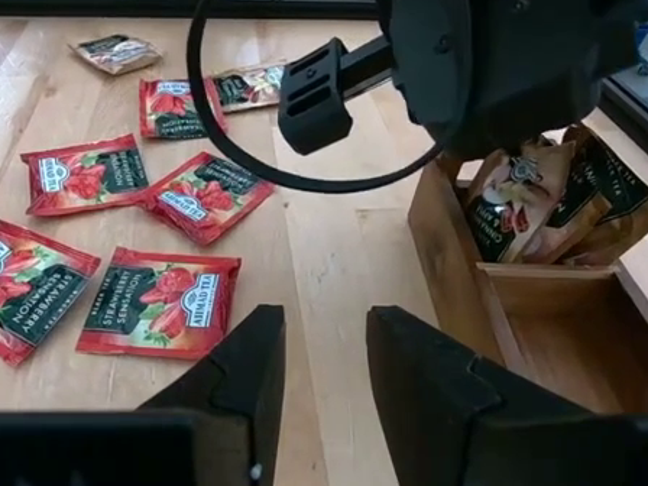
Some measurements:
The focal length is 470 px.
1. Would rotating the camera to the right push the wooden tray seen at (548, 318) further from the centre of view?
No
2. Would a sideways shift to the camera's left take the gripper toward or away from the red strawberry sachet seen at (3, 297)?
Toward
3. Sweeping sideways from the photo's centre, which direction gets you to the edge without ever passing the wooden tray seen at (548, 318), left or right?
Left
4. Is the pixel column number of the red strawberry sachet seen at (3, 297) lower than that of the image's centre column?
Yes
